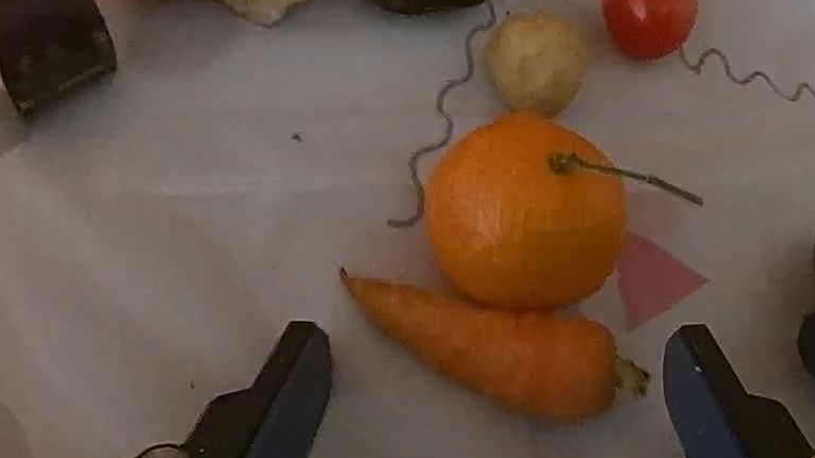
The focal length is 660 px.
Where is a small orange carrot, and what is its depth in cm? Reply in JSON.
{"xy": [534, 361], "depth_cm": 11.6}
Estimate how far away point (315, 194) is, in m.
0.139
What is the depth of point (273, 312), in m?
0.123
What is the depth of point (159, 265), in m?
0.121
